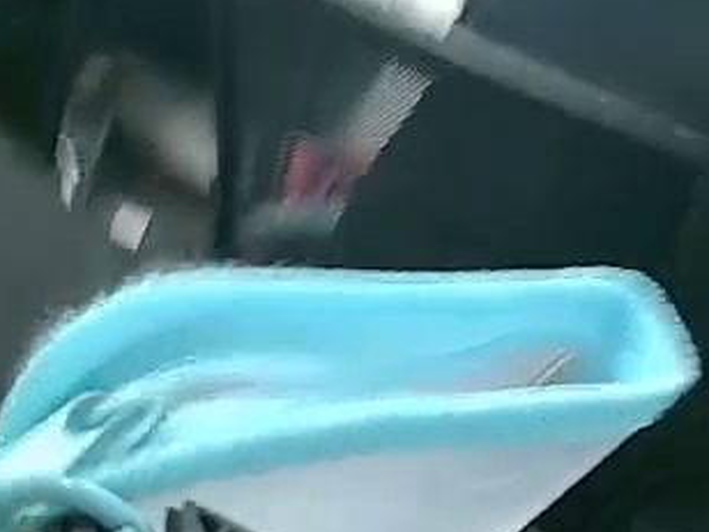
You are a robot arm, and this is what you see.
Estimate the true distance between the spot at pixel (123, 454) and the spot at pixel (143, 256). A rough figure will do.

49 centimetres.

The spot at pixel (8, 203) nearer to the lens than the spot at pixel (104, 381)? True or false?

False.

Work out how far the spot at pixel (3, 298) is from the camera's viewpoint. A rough figure will do.

52 centimetres.

How far off is the spot at pixel (123, 454) from whoever took this picture? A rough figure will do.

15 centimetres.

Could you check which is nearer to the camera, the spot at pixel (143, 256) or the spot at pixel (81, 358)?

The spot at pixel (81, 358).

Find the distance between the spot at pixel (187, 480) and the camera. A rough figure will do.

15 centimetres.

